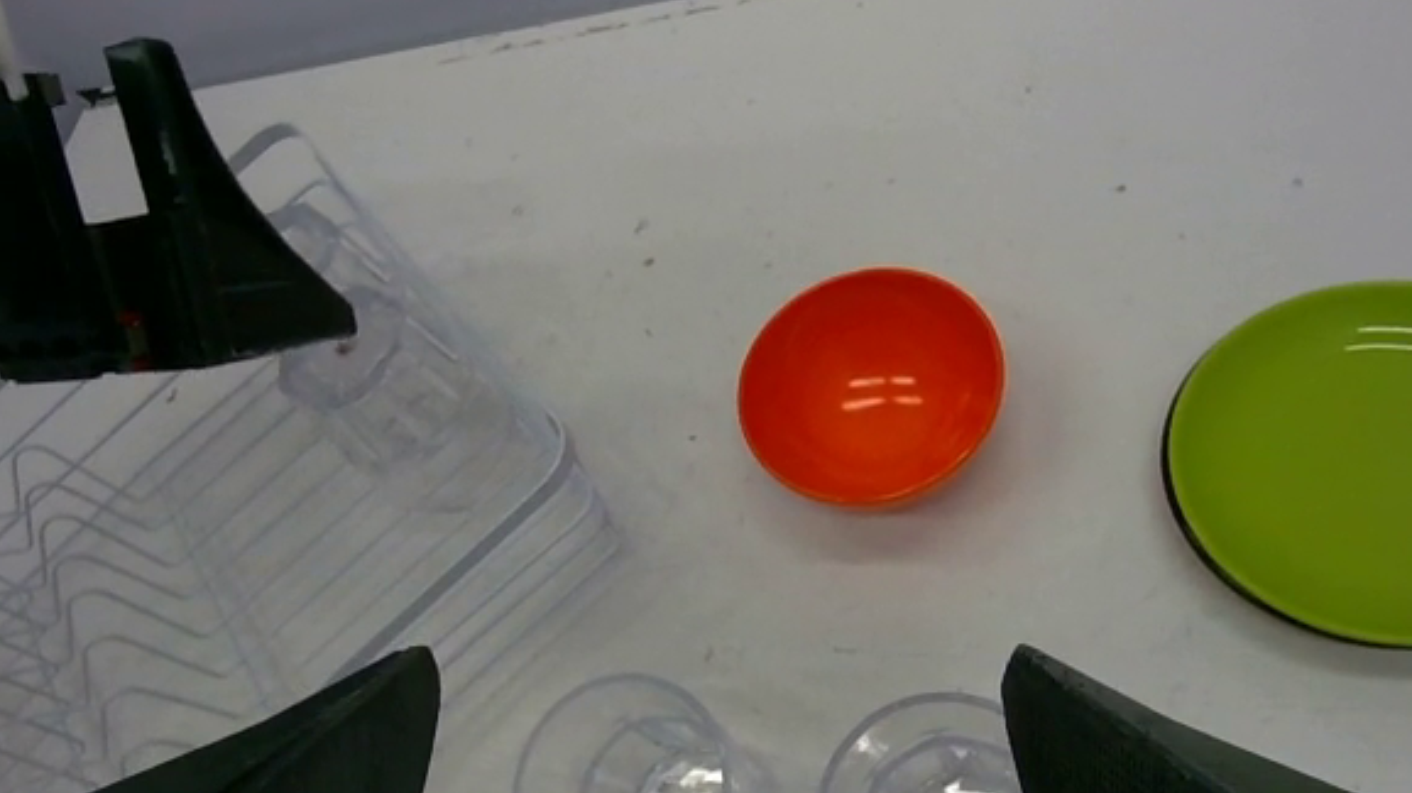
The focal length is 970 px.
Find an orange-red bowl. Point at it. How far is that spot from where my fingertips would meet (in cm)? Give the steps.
Where the fingertips would meet: at (712, 647), depth ≈ 14.9 cm
Orange-red bowl: at (874, 380), depth ≈ 43.5 cm
Forward = object depth - fingertip depth = 43.5 - 14.9 = 28.6 cm
Right of the fingertips ≈ 7.0 cm
Down from the fingertips ≈ -8.6 cm
Distance = √(forward² + right² + down²) = √(28.6² + 7.0² + (-8.6)²) = 30.7 cm
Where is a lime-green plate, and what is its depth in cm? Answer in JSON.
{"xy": [1325, 431], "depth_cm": 37.8}
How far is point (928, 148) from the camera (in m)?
0.508
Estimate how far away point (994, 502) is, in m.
0.424
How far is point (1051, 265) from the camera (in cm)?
46.0
